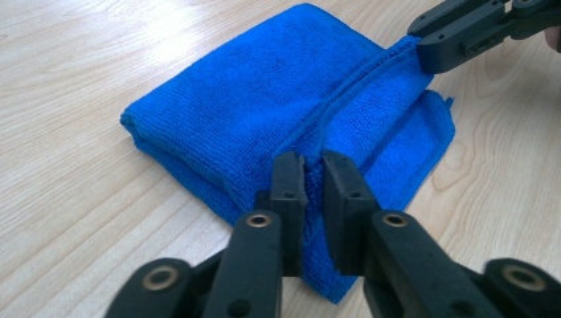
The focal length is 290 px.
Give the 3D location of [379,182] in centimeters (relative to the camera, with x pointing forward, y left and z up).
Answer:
(14.8, -5.0, -1.2)

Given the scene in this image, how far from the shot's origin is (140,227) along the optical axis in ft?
0.437

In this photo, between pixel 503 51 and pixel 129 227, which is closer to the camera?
pixel 129 227

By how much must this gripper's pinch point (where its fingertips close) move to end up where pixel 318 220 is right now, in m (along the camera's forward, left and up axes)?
(-0.012, -0.004, -0.014)

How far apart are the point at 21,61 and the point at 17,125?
5.5cm

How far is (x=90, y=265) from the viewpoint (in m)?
0.122

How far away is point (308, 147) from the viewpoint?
0.118m

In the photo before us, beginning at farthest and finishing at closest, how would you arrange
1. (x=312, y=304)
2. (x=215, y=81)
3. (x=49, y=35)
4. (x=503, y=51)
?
(x=503, y=51) > (x=49, y=35) > (x=215, y=81) > (x=312, y=304)

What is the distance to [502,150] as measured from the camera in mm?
183

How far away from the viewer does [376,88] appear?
15.2 cm

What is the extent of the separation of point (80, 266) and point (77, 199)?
0.109 ft

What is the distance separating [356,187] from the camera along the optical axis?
0.079m

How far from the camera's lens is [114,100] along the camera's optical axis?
17.2 cm

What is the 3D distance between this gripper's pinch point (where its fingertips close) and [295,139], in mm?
19

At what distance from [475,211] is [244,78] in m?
0.147

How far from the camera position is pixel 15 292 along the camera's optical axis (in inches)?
4.50

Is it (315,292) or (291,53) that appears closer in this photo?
(315,292)

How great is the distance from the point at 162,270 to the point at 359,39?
0.191 m

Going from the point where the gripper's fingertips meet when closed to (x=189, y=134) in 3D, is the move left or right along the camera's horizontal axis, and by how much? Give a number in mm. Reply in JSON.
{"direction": "left", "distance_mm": 52}

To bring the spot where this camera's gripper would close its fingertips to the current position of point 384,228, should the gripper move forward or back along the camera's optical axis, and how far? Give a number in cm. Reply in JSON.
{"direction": "back", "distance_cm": 4.8}

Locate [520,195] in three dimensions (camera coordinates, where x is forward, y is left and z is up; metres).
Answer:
(0.165, -0.139, -0.021)

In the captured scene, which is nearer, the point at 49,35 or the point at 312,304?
the point at 312,304

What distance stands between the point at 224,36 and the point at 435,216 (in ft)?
0.615

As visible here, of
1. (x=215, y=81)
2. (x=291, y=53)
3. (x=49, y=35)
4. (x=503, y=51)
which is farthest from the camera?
(x=503, y=51)

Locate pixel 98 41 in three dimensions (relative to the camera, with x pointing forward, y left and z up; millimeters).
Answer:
(199, 128, 82)

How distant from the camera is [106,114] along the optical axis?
6.53 inches
